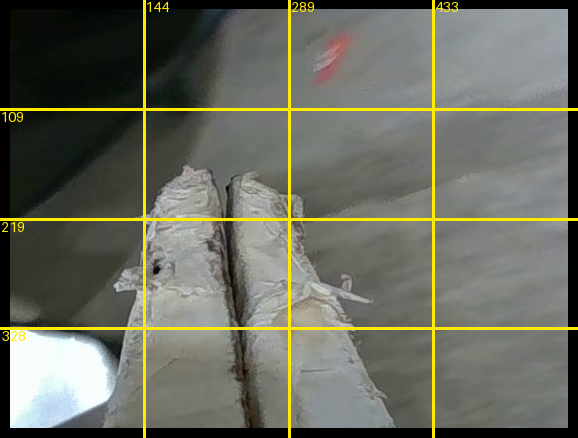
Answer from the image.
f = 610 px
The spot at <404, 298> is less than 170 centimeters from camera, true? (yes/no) Yes
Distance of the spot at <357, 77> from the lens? 80.1 centimeters
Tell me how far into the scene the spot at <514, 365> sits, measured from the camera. 70.6 centimeters
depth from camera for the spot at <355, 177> 77.1 centimeters
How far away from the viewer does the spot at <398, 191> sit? 76.2 centimeters
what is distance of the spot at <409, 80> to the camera 79.3 centimeters
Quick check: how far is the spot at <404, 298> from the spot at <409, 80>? 26.7 centimeters
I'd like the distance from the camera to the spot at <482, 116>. 77.4 centimeters
